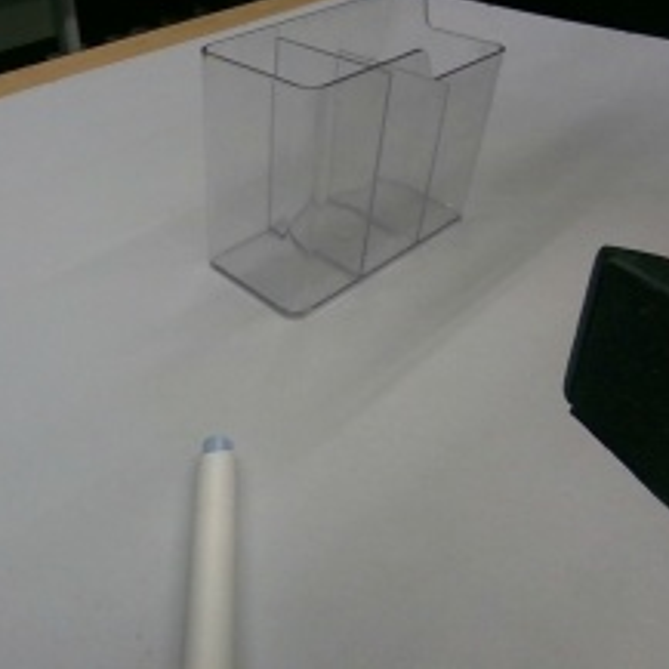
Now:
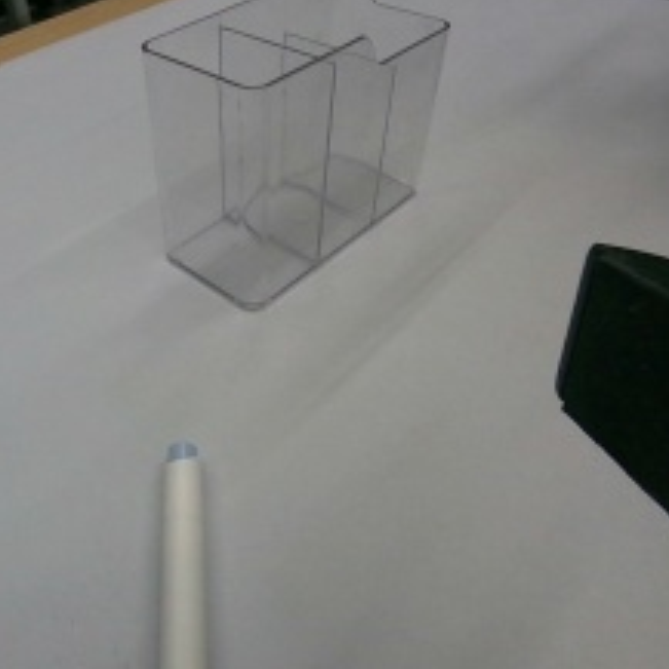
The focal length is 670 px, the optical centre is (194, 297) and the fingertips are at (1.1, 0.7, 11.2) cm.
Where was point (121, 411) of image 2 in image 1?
[157, 406]
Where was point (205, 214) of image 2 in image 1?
[250, 225]
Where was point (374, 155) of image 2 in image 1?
[422, 179]
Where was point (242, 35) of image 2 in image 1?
[296, 44]
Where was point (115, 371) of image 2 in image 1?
[153, 368]
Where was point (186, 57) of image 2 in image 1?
[243, 58]
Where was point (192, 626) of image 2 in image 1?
[221, 614]
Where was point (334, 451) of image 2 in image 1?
[372, 458]
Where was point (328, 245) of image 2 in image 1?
[372, 261]
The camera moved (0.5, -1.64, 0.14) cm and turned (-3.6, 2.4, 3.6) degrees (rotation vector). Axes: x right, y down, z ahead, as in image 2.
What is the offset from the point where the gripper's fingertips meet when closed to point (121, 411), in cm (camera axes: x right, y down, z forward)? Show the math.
Same point in image 1: (157, 406)
Lens distortion: small
With the camera's turn undone = (157, 406) rotated by (3.6, -2.4, -3.6) degrees = (135, 366)
Parallax in y = 366 - 411 = -45 px
Pixels from centre = 366 - 297 = 69 px
Depth = (focal length * move down - pixels from centre * move ahead) / parallax = (670 * (-1.64) - 69 * 0.14) / (-45) = (-1098.8 - 9.66) / (-45) = -1108.46 / (-45) = 24.6 cm
Right of the camera = (x - centre x) * depth / focal length = (121 - 194) * 24.6 / 670 = -2.7 cm
Down from the camera = (y - centre y) * depth / focal length = (411 - 297) * 24.6 / 670 = 4.2 cm
From the fingertips = (right, down, depth) - fingertips = (-2.7, 4.2, 24.6) - (1.1, 0.7, 11.2) = (-3.8, 3.5, 13.4) cm
Between the fingers? no
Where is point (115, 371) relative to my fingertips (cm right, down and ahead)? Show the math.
Same point in image 1: (153, 368)
Lens distortion: small
With the camera's turn undone = (153, 368) rotated by (3.6, -2.4, -3.6) degrees = (128, 329)
Parallax in y = 329 - 371 = -42 px
Pixels from centre = 329 - 297 = 32 px
Depth = (focal length * move down - pixels from centre * move ahead) / parallax = (670 * (-1.64) - 32 * 0.14) / (-42) = (-1098.8 - 4.48) / (-42) = -1103.28 / (-42) = 26.3 cm
Right of the camera = (x - centre x) * depth / focal length = (115 - 194) * 26.3 / 670 = -3.1 cm
Down from the camera = (y - centre y) * depth / focal length = (371 - 297) * 26.3 / 670 = 2.9 cm
From the fingertips = (right, down, depth) - fingertips = (-3.1, 2.9, 26.3) - (1.1, 0.7, 11.2) = (-4.2, 2.2, 15.1) cm
Between the fingers? no
